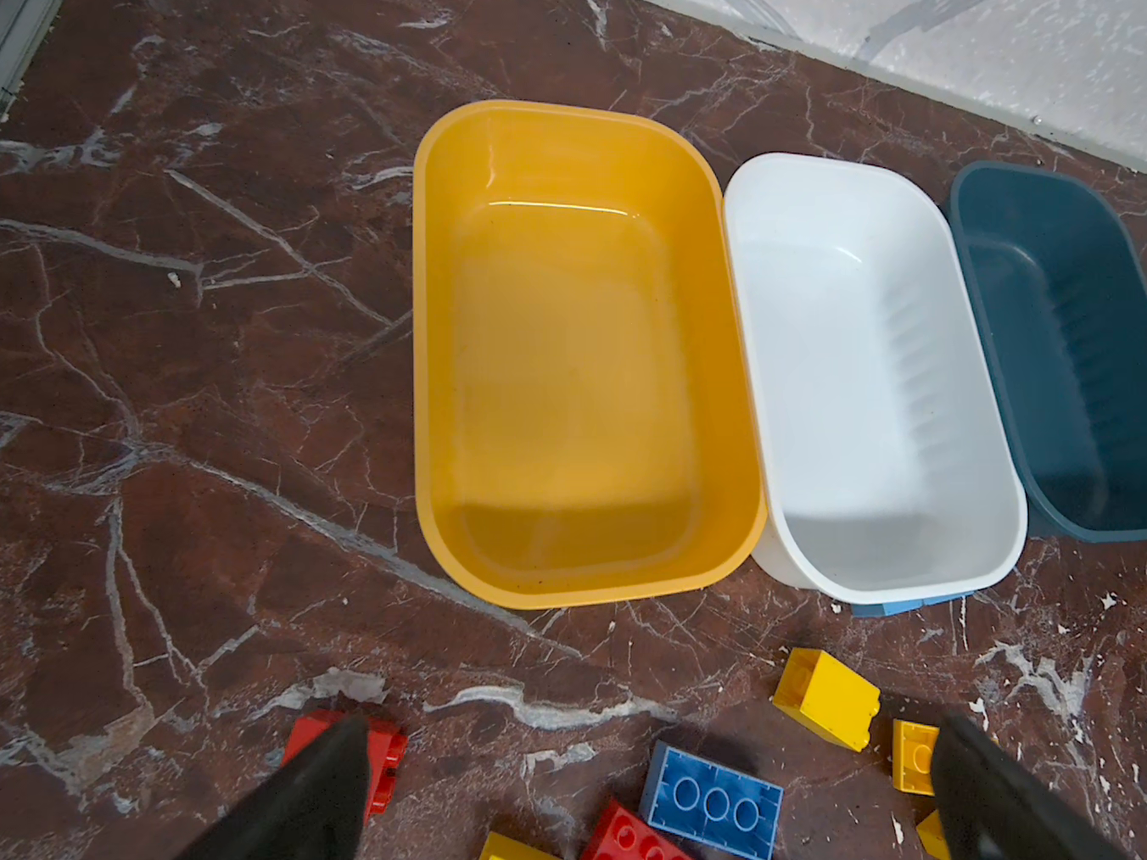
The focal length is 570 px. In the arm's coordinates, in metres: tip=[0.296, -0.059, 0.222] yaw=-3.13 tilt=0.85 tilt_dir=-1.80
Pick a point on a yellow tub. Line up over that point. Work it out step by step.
Yellow tub: pixel (586, 441)
Spot straight below the gripper: (531, 688)
Error right in the image ≈ 0.022 m
Error up in the image ≈ 0.122 m
Image right, in the arm's axes = (cos(yaw), sin(yaw)) = (cos(-3.13), sin(-3.13)) = (-1.000, -0.012)
Image up, in the arm's axes = (-sin(yaw), cos(yaw)) = (0.012, -1.000)
Move = error right · image right + error up · image up = 0.022 · (-1.000, -0.012) + 0.122 · (0.012, -1.000) = (-0.021, -0.122) m
Goal = tip + move = (0.296, -0.059) + (-0.021, -0.122) = (0.275, -0.181) m
Distance to move = √((-0.021)² + (-0.122)²) = 0.124 m
Already lined up (within 0.02 m)? 0.124 ≥ 0.02, so no
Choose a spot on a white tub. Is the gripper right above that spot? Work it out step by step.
White tub: pixel (892, 483)
Spot straight below the gripper: (531, 688)
Error right in the image ≈ 0.226 m
Error up in the image ≈ 0.112 m
Image right, in the arm's axes = (cos(yaw), sin(yaw)) = (cos(-3.13), sin(-3.13)) = (-1.000, -0.012)
Image up, in the arm's axes = (-sin(yaw), cos(yaw)) = (0.012, -1.000)
Move = error right · image right + error up · image up = 0.226 · (-1.000, -0.012) + 0.112 · (0.012, -1.000) = (-0.225, -0.115) m
Goal = tip + move = (0.296, -0.059) + (-0.225, -0.115) = (0.071, -0.174) m
Distance to move = √((-0.225)² + (-0.115)²) = 0.253 m
Lined up (within 0.02 m)? 0.253 ≥ 0.02, so no
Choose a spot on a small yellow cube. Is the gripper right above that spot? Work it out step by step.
Small yellow cube: pixel (914, 738)
Spot straight below the gripper: (531, 688)
Error right in the image ≈ 0.213 m
Error up in the image ≈ -0.027 m
Image right, in the arm's axes = (cos(yaw), sin(yaw)) = (cos(-3.13), sin(-3.13)) = (-1.000, -0.012)
Image up, in the arm's axes = (-sin(yaw), cos(yaw)) = (0.012, -1.000)
Move = error right · image right + error up · image up = 0.213 · (-1.000, -0.012) + (-0.027) · (0.012, -1.000) = (-0.213, 0.024) m
Goal = tip + move = (0.296, -0.059) + (-0.213, 0.024) = (0.083, -0.035) m
Distance to move = √((-0.213)² + 0.024²) = 0.214 m
Lined up (within 0.02 m)? 0.214 ≥ 0.02, so no
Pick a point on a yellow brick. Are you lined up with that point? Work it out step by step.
Yellow brick: pixel (824, 692)
Spot straight below the gripper: (531, 688)
Error right in the image ≈ 0.148 m
Error up in the image ≈ -0.003 m
Image right, in the arm's axes = (cos(yaw), sin(yaw)) = (cos(-3.13), sin(-3.13)) = (-1.000, -0.012)
Image up, in the arm's axes = (-sin(yaw), cos(yaw)) = (0.012, -1.000)
Move = error right · image right + error up · image up = 0.148 · (-1.000, -0.012) + (-0.003) · (0.012, -1.000) = (-0.148, 0.001) m
Goal = tip + move = (0.296, -0.059) + (-0.148, 0.001) = (0.148, -0.058) m
Distance to move = √((-0.148)² + 0.001²) = 0.148 m
Lined up (within 0.02 m)? 0.148 ≥ 0.02, so no
